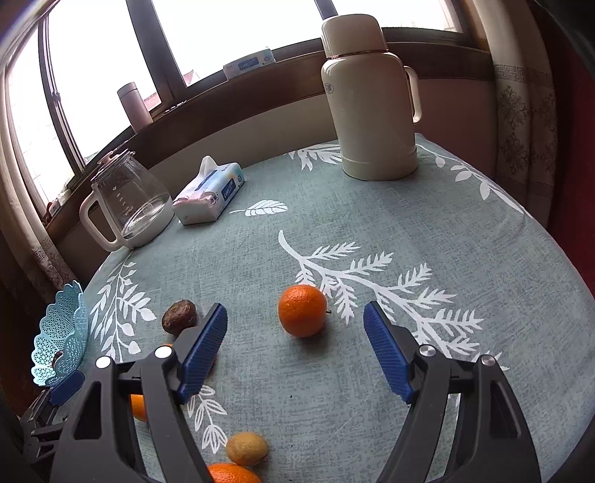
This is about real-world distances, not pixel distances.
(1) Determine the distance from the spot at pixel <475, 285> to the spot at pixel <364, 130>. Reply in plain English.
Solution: Going straight from the spot at pixel <475, 285> to the spot at pixel <364, 130> covers 231 mm.
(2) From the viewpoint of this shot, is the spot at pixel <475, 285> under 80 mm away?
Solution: No.
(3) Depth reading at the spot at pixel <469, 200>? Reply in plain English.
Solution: The spot at pixel <469, 200> sits 209 mm from the camera.
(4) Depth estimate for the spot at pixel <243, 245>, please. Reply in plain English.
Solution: The distance between the lens and the spot at pixel <243, 245> is 278 mm.
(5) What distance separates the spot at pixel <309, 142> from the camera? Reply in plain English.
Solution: The camera is separated from the spot at pixel <309, 142> by 544 mm.
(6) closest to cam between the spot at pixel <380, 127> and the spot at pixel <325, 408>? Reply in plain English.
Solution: Of the spot at pixel <380, 127> and the spot at pixel <325, 408>, the camera is closer to the spot at pixel <325, 408>.
